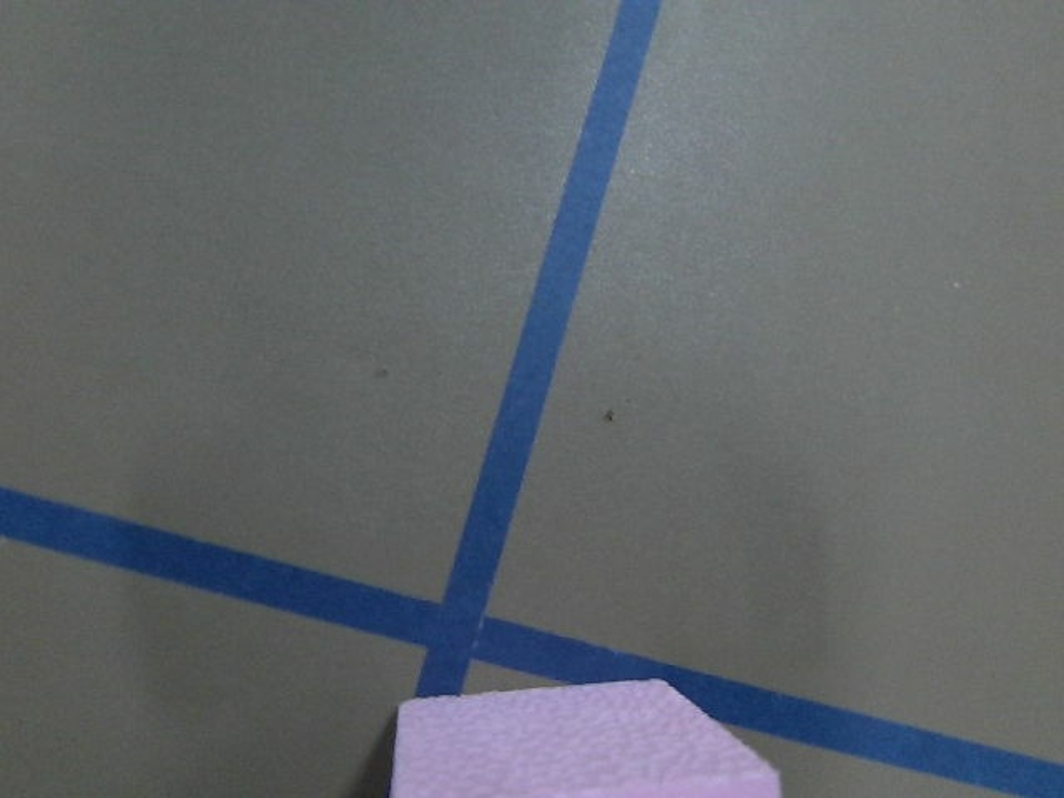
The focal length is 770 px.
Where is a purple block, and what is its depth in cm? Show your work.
Position in the image: (615, 738)
Edge pixels: (398, 738), (735, 738)
Span in pixels = 735 − 398 = 337 px
Real span ≈ 6.2 cm
Depth = focal length × real span / span in pixels = 770 × 6.2 / 337 = 14.2 cm
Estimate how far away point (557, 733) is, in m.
0.143
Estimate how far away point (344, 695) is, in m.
0.168
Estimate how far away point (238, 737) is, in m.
0.164
